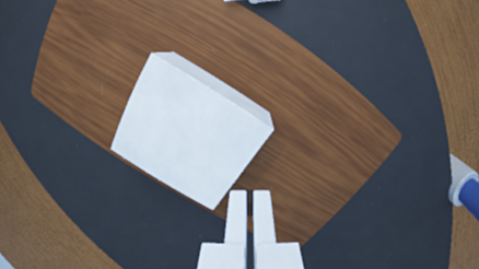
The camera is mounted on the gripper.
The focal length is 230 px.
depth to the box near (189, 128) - 24.7 cm
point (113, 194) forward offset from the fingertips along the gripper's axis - 16.3 cm
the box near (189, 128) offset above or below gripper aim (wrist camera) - up by 2.1 cm
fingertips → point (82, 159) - 35.6 cm
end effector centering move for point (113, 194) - left by 25.8 cm, down by 13.1 cm
